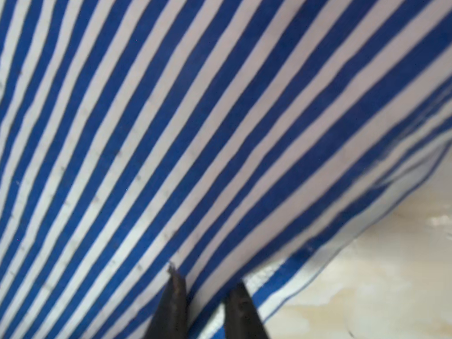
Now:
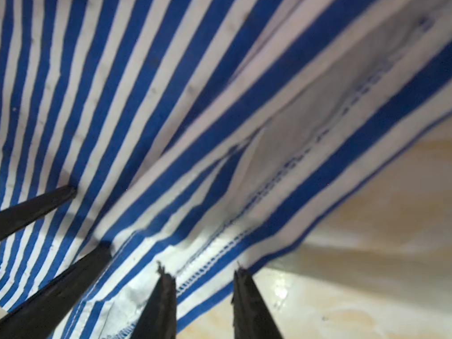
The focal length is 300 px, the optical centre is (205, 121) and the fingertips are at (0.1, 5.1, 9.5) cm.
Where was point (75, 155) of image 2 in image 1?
[43, 299]
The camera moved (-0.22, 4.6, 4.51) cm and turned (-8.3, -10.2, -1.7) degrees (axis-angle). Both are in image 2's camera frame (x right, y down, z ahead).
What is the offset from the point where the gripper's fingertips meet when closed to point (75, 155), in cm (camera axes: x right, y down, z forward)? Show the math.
In image 1: (43, 299)
Lens distortion: small, but non-square pixels can throw off triangulation
Depth by eye ≈ 12.5 cm
Right of the camera = (x − centre x) × depth / focal length = (75 − 205) × 12.5 / 300 = -5.4 cm
Down from the camera = (y − centre y) × depth / focal length = (155 − 121) × 12.5 / 300 = 1.4 cm
From the fingertips = (right, down, depth) − fingertips = (-5.4, 1.4, 12.5) − (0.1, 5.1, 9.5) = (-5.5, -3.7, 3.0) cm
Is that point where the fingertips would close? no
